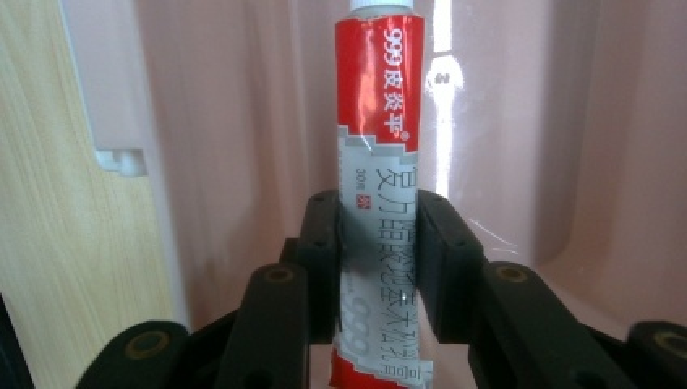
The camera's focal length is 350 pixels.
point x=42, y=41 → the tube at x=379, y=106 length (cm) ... 20.1
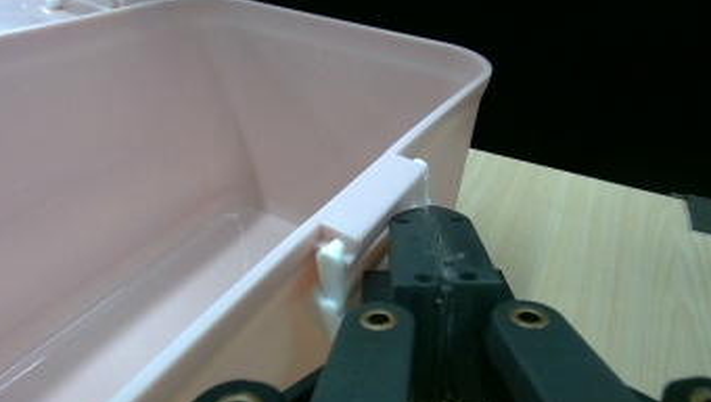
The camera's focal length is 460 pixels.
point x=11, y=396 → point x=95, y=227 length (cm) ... 7.8
